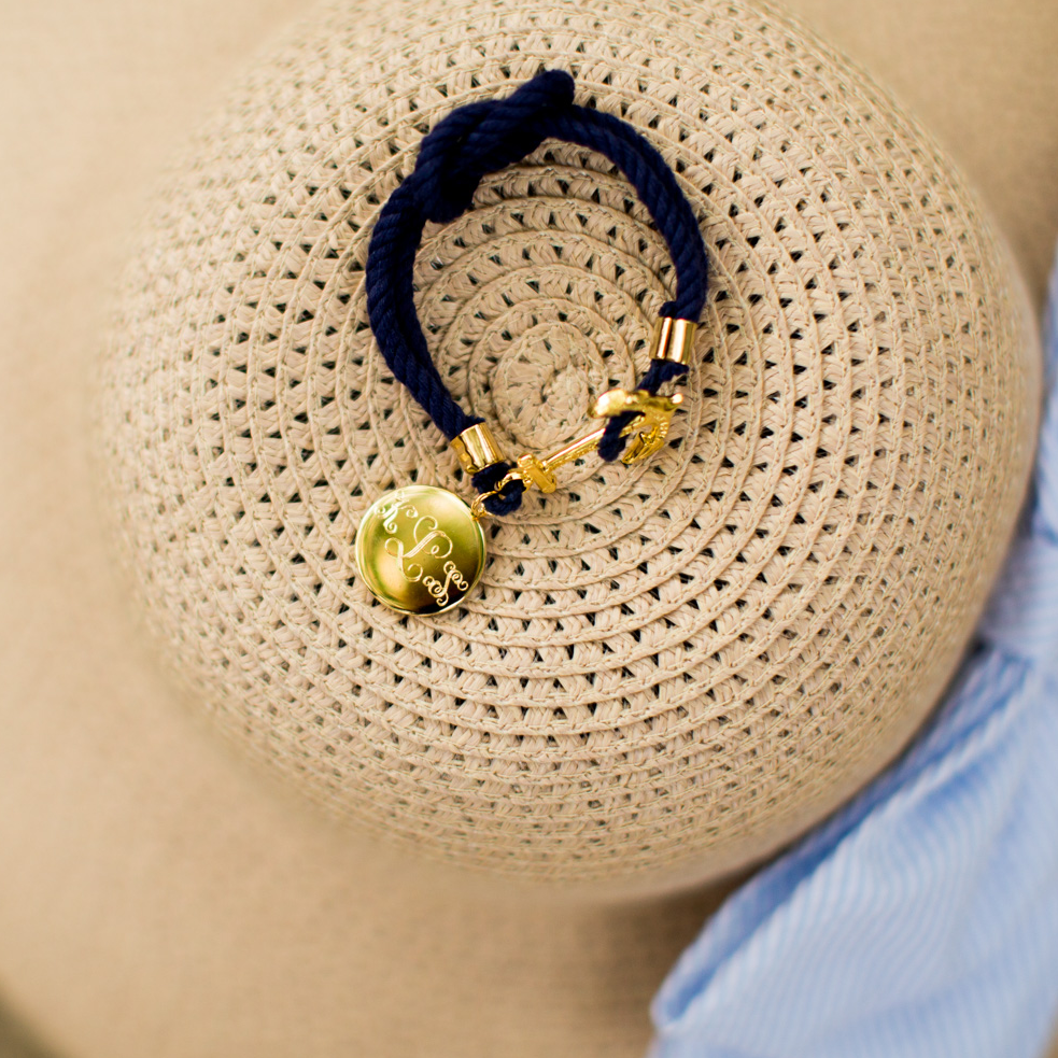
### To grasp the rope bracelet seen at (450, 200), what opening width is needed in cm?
6.1

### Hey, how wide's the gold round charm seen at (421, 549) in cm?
2.4

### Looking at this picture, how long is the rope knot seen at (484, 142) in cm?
3.5

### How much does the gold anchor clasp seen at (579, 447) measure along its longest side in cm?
4.0

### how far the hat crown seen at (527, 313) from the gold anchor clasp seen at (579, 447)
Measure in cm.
3.2

